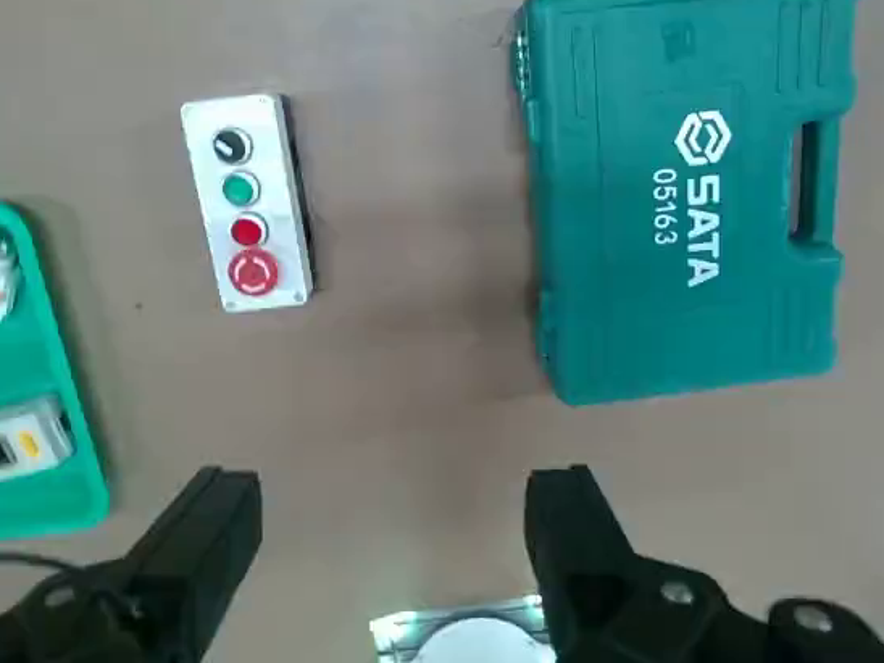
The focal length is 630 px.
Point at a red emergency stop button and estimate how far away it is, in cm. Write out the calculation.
Pixel: (255, 266)
Opposite edges: (237, 254), (272, 290)
Size in pixels = sqrt((272 - 237)^2 + (290 - 254)^2) = 50 px
Physical size: about 3.9 cm
Depth = focal length * physical size / size in pixels = 630 * 3.9 / 50 = 49.1 cm
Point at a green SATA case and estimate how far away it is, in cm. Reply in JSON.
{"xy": [684, 97], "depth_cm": 47.7}
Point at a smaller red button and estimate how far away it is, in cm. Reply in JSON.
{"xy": [247, 228], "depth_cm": 48.9}
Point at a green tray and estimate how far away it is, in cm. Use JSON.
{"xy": [21, 352], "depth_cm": 59.4}
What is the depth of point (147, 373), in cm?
60.7
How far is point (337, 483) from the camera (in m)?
0.650
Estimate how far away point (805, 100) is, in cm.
48.2
